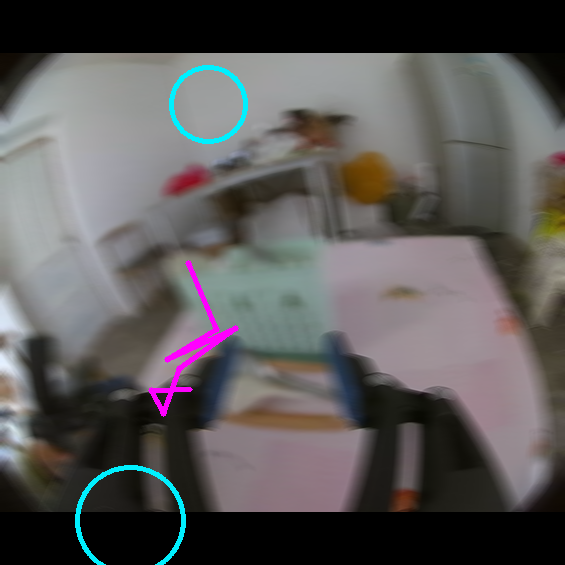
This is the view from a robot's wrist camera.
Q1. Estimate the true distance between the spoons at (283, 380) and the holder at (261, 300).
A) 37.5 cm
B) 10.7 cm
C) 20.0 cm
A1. B

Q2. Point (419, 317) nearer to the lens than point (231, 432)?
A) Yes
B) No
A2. B

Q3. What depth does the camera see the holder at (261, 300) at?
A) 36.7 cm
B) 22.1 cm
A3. B

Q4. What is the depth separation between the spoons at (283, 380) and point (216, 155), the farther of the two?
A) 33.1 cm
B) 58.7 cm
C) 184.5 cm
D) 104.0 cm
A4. C

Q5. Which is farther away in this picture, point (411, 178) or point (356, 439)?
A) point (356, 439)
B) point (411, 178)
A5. B

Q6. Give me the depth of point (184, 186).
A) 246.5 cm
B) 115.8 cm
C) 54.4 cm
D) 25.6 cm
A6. B

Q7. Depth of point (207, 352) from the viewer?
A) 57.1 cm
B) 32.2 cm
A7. B

